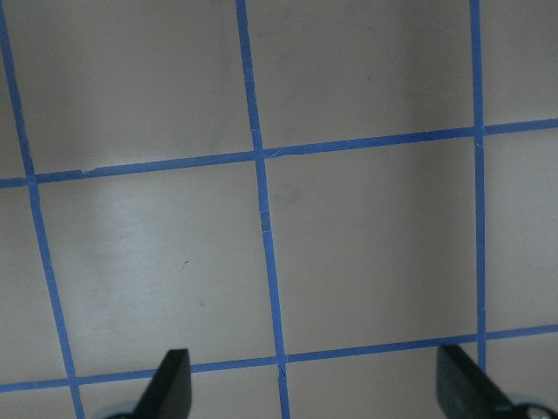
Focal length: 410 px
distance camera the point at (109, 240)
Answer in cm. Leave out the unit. 44.9
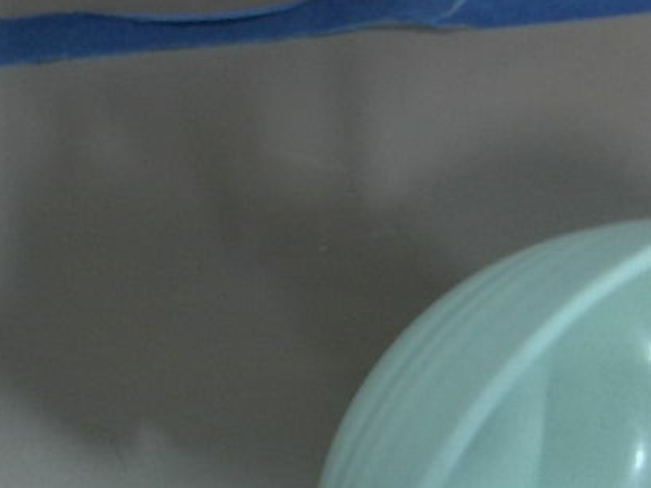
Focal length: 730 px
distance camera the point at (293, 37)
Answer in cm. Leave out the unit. 17.3
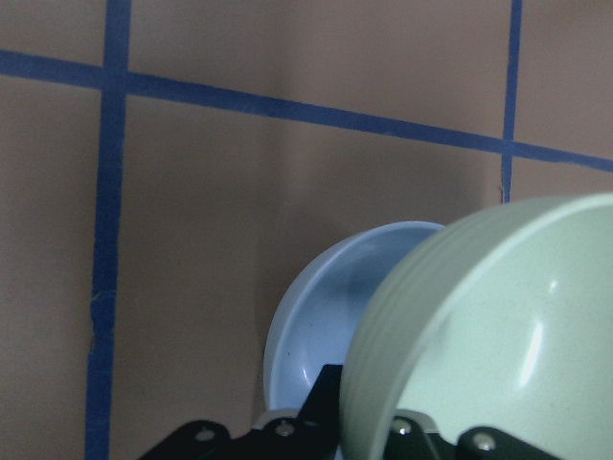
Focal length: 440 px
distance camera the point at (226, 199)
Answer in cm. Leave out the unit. 21.7
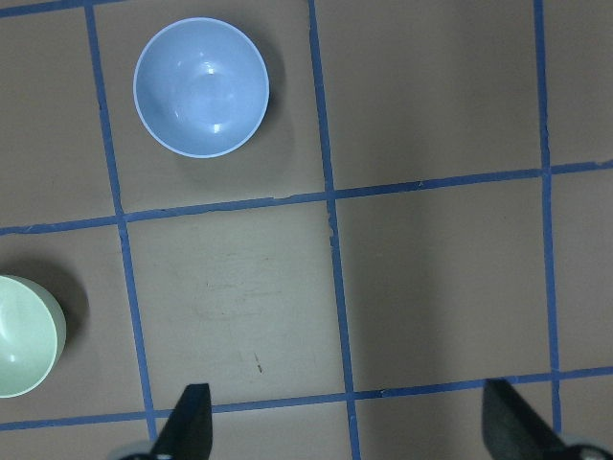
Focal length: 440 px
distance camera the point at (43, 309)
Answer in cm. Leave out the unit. 51.6
